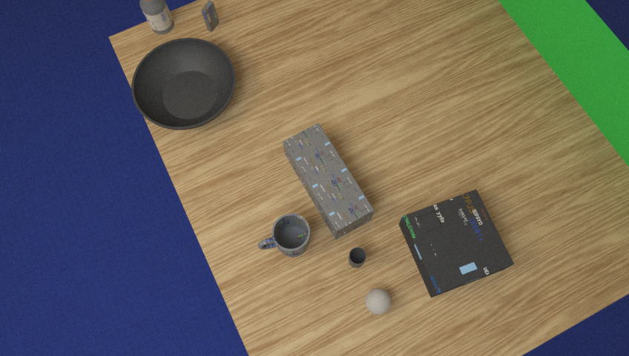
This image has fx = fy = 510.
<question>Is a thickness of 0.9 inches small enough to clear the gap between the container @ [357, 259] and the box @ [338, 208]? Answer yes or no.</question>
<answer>Yes</answer>
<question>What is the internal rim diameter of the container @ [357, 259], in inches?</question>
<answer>1.2</answer>
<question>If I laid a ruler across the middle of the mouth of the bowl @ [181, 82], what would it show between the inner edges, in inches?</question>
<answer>8.3</answer>
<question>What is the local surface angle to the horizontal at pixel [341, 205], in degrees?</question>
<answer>0</answer>
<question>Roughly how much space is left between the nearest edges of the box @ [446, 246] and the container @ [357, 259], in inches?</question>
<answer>3.6</answer>
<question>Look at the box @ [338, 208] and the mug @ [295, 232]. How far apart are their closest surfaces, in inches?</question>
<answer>1.5</answer>
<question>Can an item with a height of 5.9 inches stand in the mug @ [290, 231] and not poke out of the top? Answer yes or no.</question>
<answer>No</answer>
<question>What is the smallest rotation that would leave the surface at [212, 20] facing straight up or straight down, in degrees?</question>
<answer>90</answer>
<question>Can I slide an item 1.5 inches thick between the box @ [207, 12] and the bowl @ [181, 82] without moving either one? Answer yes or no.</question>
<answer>Yes</answer>
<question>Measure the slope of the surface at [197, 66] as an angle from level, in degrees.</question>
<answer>37</answer>
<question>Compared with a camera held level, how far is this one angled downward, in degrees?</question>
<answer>70</answer>
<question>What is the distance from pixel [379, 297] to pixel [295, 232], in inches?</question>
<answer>8.2</answer>
